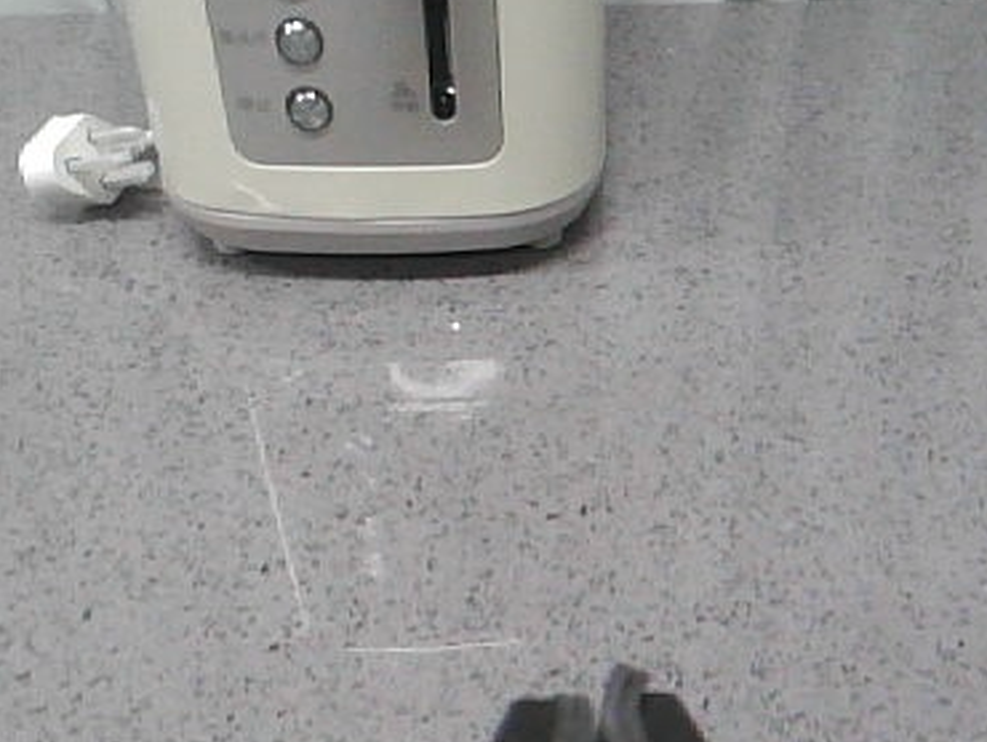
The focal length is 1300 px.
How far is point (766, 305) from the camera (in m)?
0.435
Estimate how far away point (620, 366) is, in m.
0.408
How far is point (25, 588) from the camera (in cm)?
33.3
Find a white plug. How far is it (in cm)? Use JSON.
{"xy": [84, 158], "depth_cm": 46.5}
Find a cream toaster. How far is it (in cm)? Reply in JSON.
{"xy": [372, 70], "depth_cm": 39.3}
